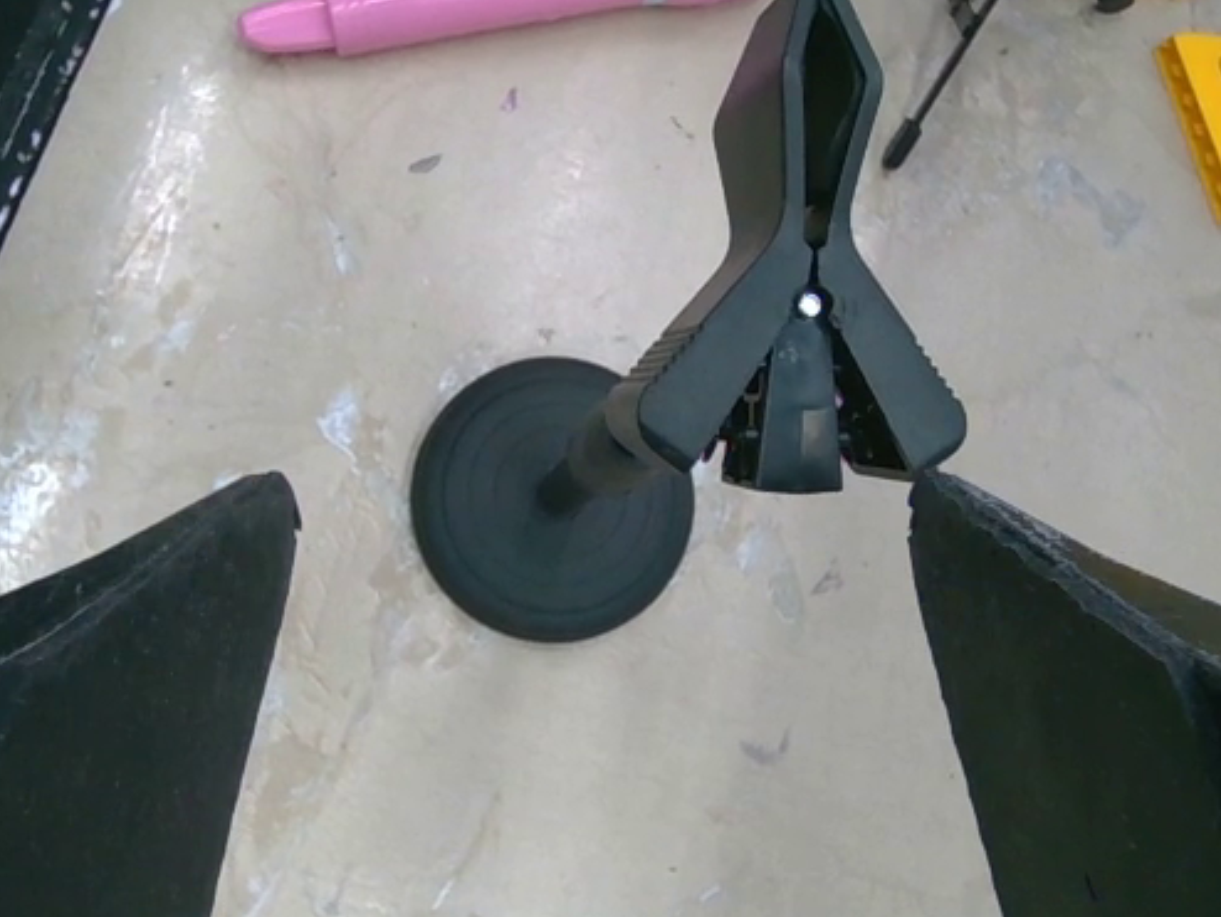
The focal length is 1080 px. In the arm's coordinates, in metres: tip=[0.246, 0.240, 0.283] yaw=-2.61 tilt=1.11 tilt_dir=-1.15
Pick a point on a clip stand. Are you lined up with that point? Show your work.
Clip stand: at (787, 376)
Where the gripper would land if lowered straight down: (448, 639)
Error right in the image ≈ 0.029 m
Error up in the image ≈ 0.028 m
Image right, in the arm's axes = (cos(yaw), sin(yaw)) = (cos(-2.61), sin(-2.61)) = (-0.862, -0.507)
Image up, in the arm's axes = (-sin(yaw), cos(yaw)) = (0.507, -0.862)
Move = error right · image right + error up · image up = 0.029 · (-0.862, -0.507) + 0.028 · (0.507, -0.862) = (-0.011, -0.039) m
New position = tip + move = (0.246, 0.240) + (-0.011, -0.039) = (0.235, 0.201) m
Length of the move = √((-0.011)² + (-0.039)²) = 0.041 m
Lined up (within 0.02 m)? 0.041 ≥ 0.02, so no
